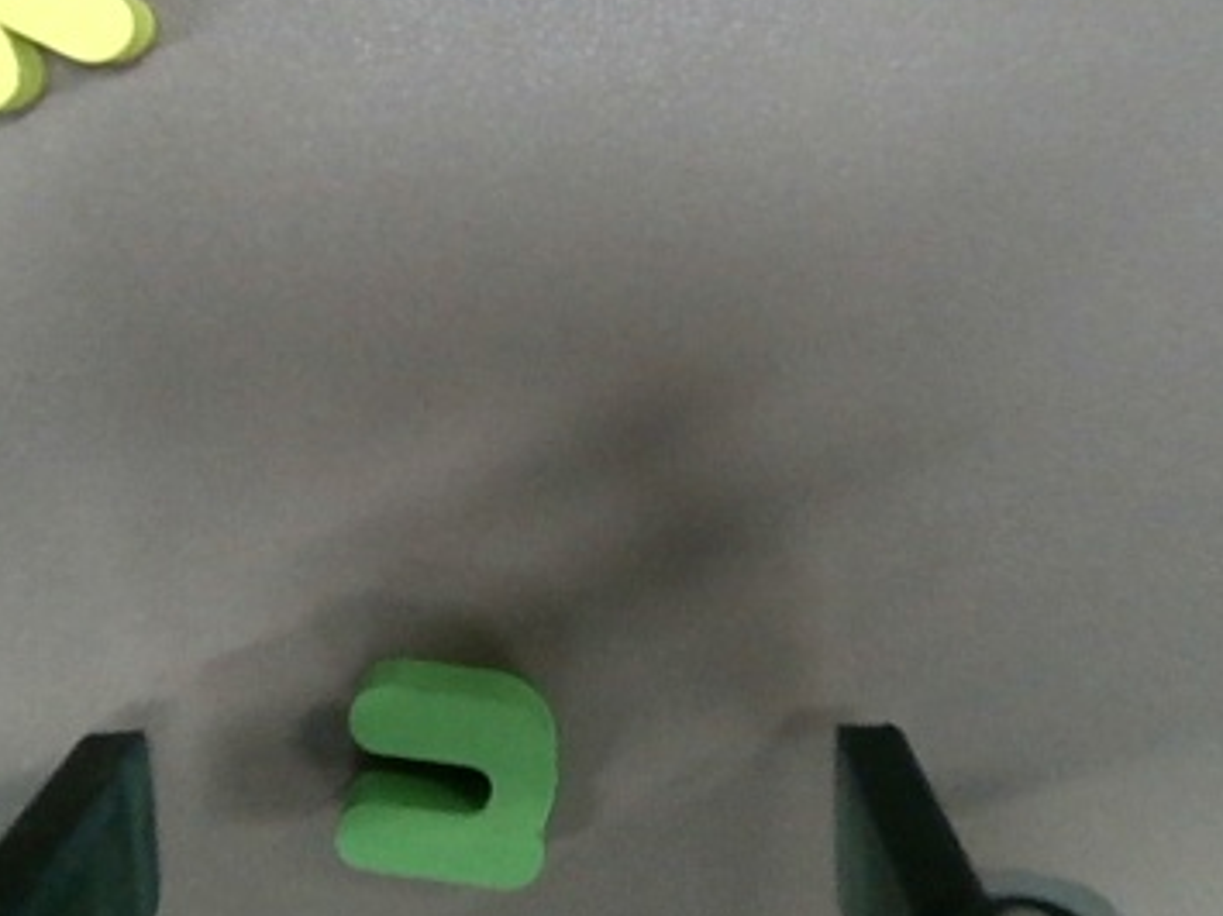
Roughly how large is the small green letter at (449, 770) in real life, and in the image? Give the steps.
True size ~ 2.4 cm
Opposite edges: (435, 879), (463, 667)
Apparent size = sqrt((463 - 435)**2 + (879 - 667)**2) = 214 px
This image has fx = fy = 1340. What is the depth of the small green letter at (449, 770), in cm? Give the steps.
Distance from the camera = focal length * true size / apparent size = 1340 * 2.4 / 214 = 15.0 cm
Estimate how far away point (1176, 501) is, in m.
0.153
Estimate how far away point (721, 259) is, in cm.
14.9
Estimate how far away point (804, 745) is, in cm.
15.7
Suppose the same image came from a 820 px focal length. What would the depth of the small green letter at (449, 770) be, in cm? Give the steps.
Distance from the camera = focal length * true size / apparent size = 820 * 2.4 / 214 = 9.2 cm
